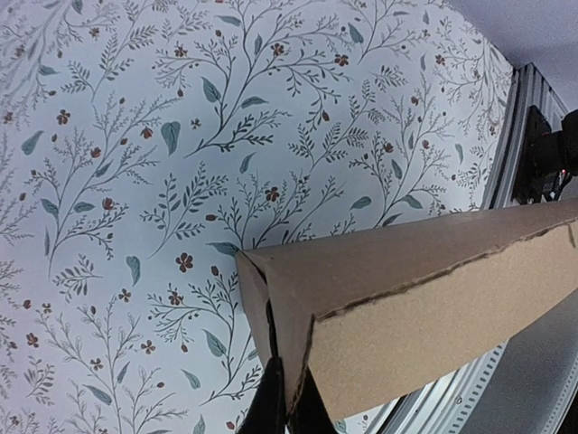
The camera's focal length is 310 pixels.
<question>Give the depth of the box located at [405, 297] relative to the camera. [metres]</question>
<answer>0.107 metres</answer>
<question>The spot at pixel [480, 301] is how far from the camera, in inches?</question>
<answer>4.7 inches</answer>
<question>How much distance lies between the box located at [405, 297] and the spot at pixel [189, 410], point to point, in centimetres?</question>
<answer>26.9 centimetres</answer>
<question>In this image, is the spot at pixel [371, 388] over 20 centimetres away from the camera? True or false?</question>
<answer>false</answer>
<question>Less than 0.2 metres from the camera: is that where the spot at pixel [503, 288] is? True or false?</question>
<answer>true</answer>
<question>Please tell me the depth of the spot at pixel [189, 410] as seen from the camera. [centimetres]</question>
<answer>25.9 centimetres</answer>
